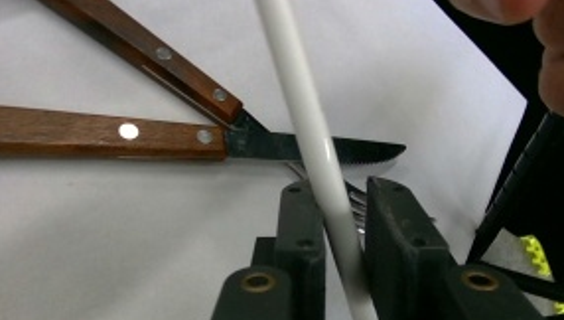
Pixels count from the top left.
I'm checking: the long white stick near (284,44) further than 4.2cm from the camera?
yes

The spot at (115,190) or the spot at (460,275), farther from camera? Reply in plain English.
Between the spot at (115,190) and the spot at (460,275), the greater distance from the camera belongs to the spot at (115,190).

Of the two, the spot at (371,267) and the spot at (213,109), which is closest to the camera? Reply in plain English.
Comparing the spot at (371,267) with the spot at (213,109), the nearer to the camera is the spot at (371,267).

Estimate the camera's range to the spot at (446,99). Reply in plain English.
The scene depth at the spot at (446,99) is 29.6cm.

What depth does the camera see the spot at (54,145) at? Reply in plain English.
The spot at (54,145) appears at a camera distance of 13.8cm.

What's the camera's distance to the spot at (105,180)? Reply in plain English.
Relative to the camera, the spot at (105,180) sits at a depth of 15.0cm.

